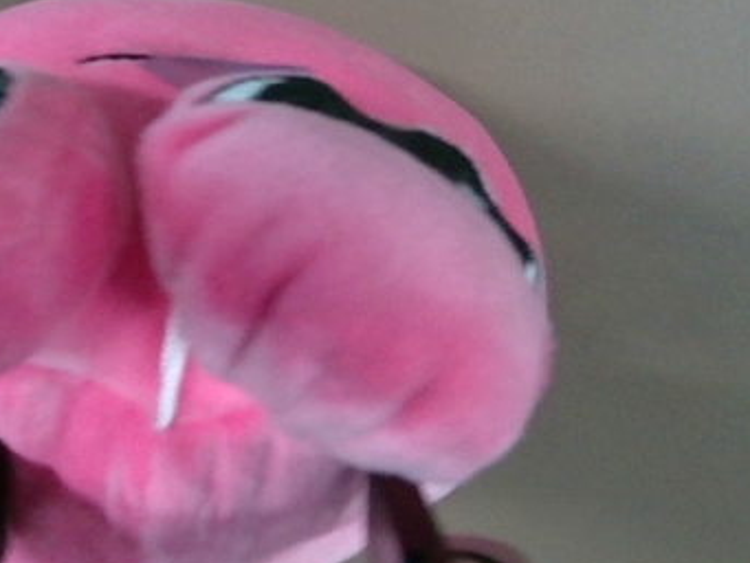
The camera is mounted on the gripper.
depth of the hot-pink toy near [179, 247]
(a) 3.8 in
(b) 2.2 in
(c) 1.3 in
a
How much higher or lower than the tool line is the hot-pink toy, as seen by the wrist camera?
(a) down: 2.3 in
(b) up: 2.3 in
b
